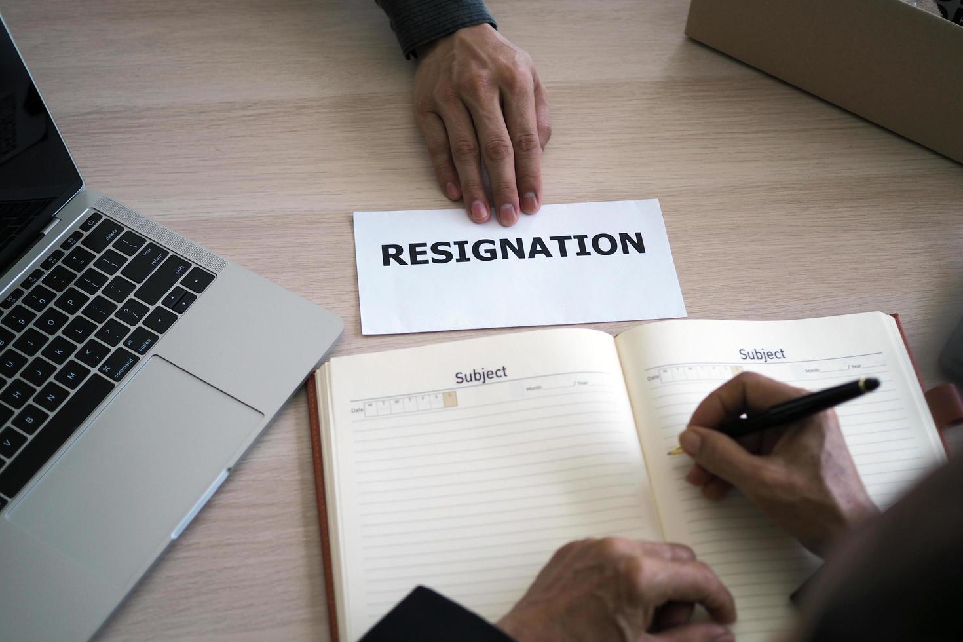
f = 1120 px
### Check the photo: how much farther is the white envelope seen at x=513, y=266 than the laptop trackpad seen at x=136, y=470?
4.3 inches

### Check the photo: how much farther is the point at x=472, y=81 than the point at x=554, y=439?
5.7 inches

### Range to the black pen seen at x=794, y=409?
23.4 inches

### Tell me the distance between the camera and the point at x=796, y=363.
26.7 inches

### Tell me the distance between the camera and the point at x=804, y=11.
30.7 inches

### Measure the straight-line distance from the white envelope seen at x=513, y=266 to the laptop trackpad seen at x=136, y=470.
10.5 inches

